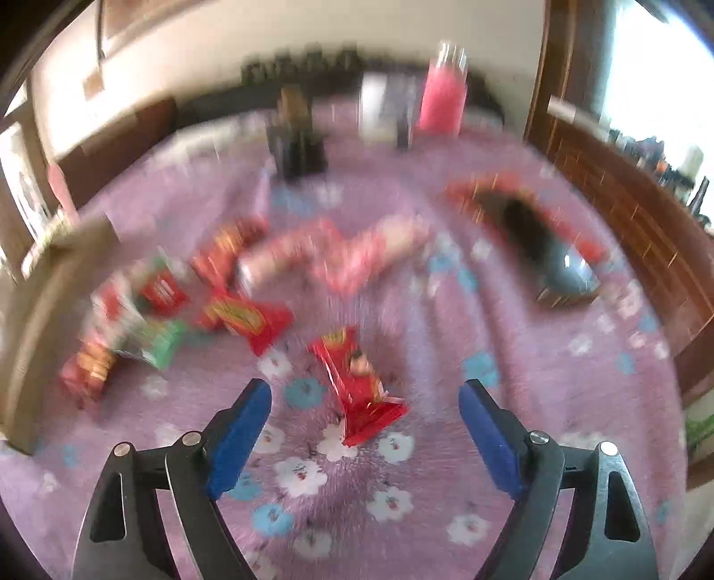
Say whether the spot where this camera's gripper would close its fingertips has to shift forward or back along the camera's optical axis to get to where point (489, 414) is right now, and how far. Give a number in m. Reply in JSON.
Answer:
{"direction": "back", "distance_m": 0.047}

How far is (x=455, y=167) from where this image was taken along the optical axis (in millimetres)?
312

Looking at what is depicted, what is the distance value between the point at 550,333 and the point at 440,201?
0.167 metres

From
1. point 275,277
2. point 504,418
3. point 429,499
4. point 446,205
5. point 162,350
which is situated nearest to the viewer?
point 504,418

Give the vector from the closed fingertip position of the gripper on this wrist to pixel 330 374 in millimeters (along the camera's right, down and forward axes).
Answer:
(-18, -2, 9)

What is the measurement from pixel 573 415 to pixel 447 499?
0.100 metres

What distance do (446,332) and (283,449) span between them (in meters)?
0.119

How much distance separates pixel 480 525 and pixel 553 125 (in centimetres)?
152.6

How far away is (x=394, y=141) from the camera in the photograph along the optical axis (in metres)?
0.352

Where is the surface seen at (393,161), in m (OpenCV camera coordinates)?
(0.037, -0.183, 0.309)

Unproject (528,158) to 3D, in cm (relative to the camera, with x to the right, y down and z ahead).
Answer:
(28.4, -25.8, 36.3)

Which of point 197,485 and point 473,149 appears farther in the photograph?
point 473,149

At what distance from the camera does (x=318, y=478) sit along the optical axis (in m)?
0.117

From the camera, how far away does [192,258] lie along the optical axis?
0.213 m

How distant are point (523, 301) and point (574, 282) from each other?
0.066 meters

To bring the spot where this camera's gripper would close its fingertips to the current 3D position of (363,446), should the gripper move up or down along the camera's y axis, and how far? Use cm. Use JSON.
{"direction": "down", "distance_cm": 3.4}

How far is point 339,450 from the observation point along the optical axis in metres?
0.126

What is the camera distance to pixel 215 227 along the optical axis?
0.778ft

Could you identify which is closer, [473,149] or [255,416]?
[255,416]

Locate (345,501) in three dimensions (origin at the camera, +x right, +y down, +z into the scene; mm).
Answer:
(-9, 94, 110)

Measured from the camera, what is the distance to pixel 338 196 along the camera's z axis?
0.265 m

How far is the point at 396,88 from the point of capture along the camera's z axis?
0.929 ft

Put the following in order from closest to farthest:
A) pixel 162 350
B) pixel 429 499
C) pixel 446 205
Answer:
pixel 429 499
pixel 162 350
pixel 446 205

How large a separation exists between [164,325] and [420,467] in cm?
18.9

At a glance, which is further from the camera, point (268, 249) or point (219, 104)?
point (219, 104)

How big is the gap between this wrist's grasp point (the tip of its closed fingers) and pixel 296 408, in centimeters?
4.4

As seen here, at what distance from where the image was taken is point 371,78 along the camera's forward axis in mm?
302
